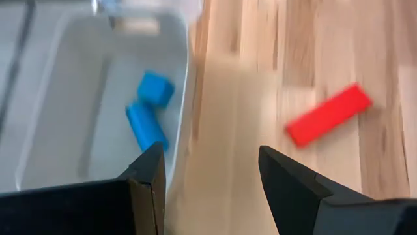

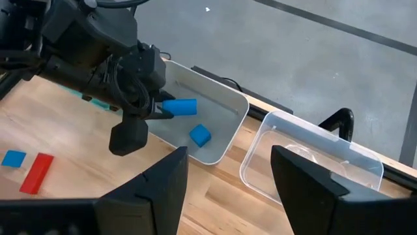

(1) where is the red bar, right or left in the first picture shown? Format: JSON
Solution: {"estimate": "right"}
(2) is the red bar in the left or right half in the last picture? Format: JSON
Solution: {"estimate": "left"}
